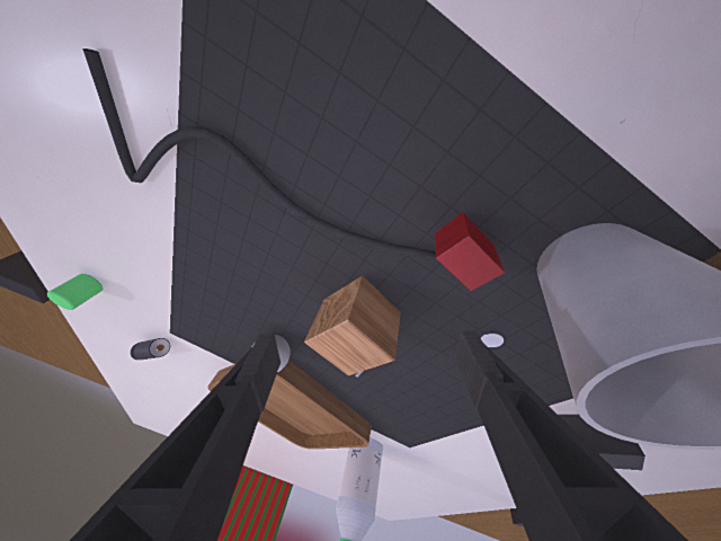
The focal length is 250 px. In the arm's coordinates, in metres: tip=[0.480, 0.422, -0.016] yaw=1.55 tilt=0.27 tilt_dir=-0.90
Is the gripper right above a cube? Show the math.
Cube: at (356, 328)
Where the gripper would land: (389, 250)
Offset right in the image ≈ -0.016 m
Offset up in the image ≈ -0.037 m
Image right, in the arm's axes = (cos(yaw), sin(yaw)) = (cos(1.55), sin(1.55)) = (0.021, 1.000)
Image up, in the arm's axes = (-sin(yaw), cos(yaw)) = (-1.000, 0.021)
Move = offset right · image right + offset up · image up = -0.016 · (0.021, 1.000) + (-0.037) · (-1.000, 0.021) = (0.037, -0.017) m
Goal = tip + move = (0.480, 0.422) + (0.037, -0.017) = (0.517, 0.405) m
Distance to move = √(0.037² + (-0.017)²) = 0.041 m
Lined up (within 0.02 m)? 0.041 ≥ 0.02, so no
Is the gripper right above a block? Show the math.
Block: at (468, 253)
Where the gripper would land: (389, 250)
Offset right in the image ≈ 0.046 m
Offset up in the image ≈ 0.019 m
Image right, in the arm's axes = (cos(yaw), sin(yaw)) = (cos(1.55), sin(1.55)) = (0.021, 1.000)
Image up, in the arm's axes = (-sin(yaw), cos(yaw)) = (-1.000, 0.021)
Move = offset right · image right + offset up · image up = 0.046 · (0.021, 1.000) + 0.019 · (-1.000, 0.021) = (-0.018, 0.046) m
Goal = tip + move = (0.480, 0.422) + (-0.018, 0.046) = (0.462, 0.468) m
Distance to move = √((-0.018)² + 0.046²) = 0.049 m
Lined up (within 0.02 m)? 0.049 ≥ 0.02, so no
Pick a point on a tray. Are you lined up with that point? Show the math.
Tray: at (305, 416)
Where the gripper would land: (389, 250)
Offset right in the image ≈ -0.123 m
Offset up in the image ≈ -0.337 m
Image right, in the arm's axes = (cos(yaw), sin(yaw)) = (cos(1.55), sin(1.55)) = (0.021, 1.000)
Image up, in the arm's axes = (-sin(yaw), cos(yaw)) = (-1.000, 0.021)
Move = offset right · image right + offset up · image up = -0.123 · (0.021, 1.000) + (-0.337) · (-1.000, 0.021) = (0.334, -0.130) m
Goal = tip + move = (0.480, 0.422) + (0.334, -0.130) = (0.814, 0.292) m
Distance to move = √(0.334² + (-0.130)²) = 0.358 m
Lined up (within 0.02 m)? 0.358 ≥ 0.02, so no
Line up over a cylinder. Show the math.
Cylinder: at (74, 291)
Where the gripper would land: (389, 250)
Offset right in the image ≈ -0.344 m
Offset up in the image ≈ -0.081 m
Image right, in the arm's axes = (cos(yaw), sin(yaw)) = (cos(1.55), sin(1.55)) = (0.021, 1.000)
Image up, in the arm's axes = (-sin(yaw), cos(yaw)) = (-1.000, 0.021)
Move = offset right · image right + offset up · image up = -0.344 · (0.021, 1.000) + (-0.081) · (-1.000, 0.021) = (0.074, -0.346) m
Goal = tip + move = (0.480, 0.422) + (0.074, -0.346) = (0.554, 0.076) m
Distance to move = √(0.074² + (-0.346)²) = 0.354 m
Lined up before the move (within 0.02 m)? 0.354 ≥ 0.02, so no
